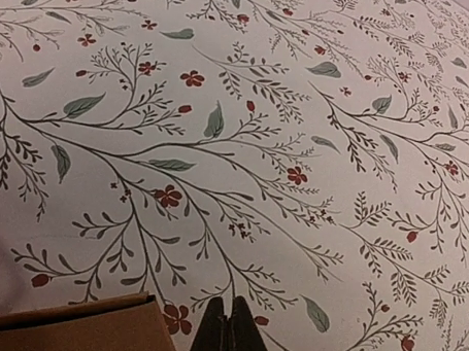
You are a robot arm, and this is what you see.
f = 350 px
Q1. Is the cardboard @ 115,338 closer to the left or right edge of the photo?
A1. left

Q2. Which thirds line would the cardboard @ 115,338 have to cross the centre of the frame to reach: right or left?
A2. right

